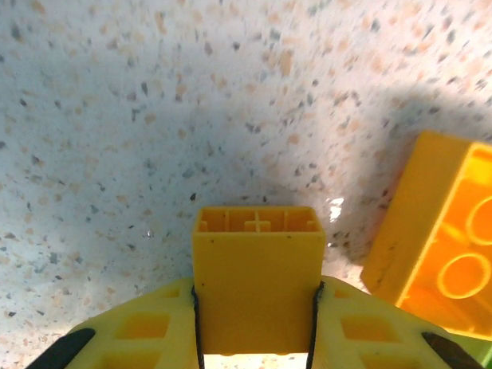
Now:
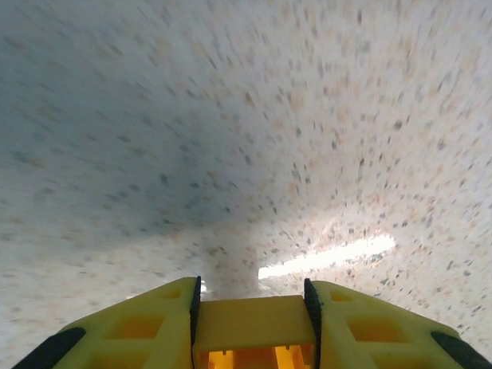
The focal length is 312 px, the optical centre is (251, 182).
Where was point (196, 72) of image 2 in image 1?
out of view
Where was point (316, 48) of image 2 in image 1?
out of view
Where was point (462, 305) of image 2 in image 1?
out of view
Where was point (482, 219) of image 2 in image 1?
out of view
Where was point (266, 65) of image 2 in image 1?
out of view
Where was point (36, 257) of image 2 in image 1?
[65, 75]
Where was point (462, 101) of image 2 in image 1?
out of view
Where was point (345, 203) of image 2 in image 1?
out of view
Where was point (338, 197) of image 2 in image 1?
out of view
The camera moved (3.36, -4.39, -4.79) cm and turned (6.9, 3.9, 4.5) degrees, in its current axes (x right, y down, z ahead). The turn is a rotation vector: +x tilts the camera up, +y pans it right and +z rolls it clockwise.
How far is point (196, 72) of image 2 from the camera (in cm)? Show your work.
Same point in image 1: out of view, so can't triangulate
Depth ~ 12.1 cm
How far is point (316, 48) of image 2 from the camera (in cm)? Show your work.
Same point in image 1: out of view, so can't triangulate
Depth ~ 12.6 cm
